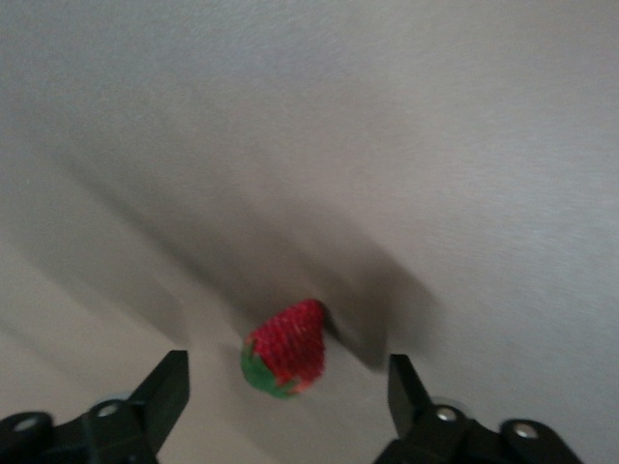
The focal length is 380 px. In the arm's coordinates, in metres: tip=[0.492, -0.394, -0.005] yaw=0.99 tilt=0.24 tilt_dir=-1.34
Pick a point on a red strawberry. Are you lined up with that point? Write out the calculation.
Red strawberry: at (282, 358)
Spot straight below the gripper: (289, 377)
Gap right in the image ≈ 0.003 m
Gap up in the image ≈ 0.026 m
Image right, in the arm's axes = (cos(yaw), sin(yaw)) = (cos(0.99), sin(0.99)) = (0.549, 0.836)
Image up, in the arm's axes = (-sin(yaw), cos(yaw)) = (-0.836, 0.549)
Move = gap right × image right + gap up × image up = 0.003 × (0.549, 0.836) + 0.026 × (-0.836, 0.549) = (-0.020, 0.017) m
Target = tip + move = (0.492, -0.394) + (-0.020, 0.017) = (0.472, -0.377) m
Length of the move = √((-0.020)² + 0.017²) = 0.026 m
Lined up (within 0.02 m)? 0.026 ≥ 0.02, so no
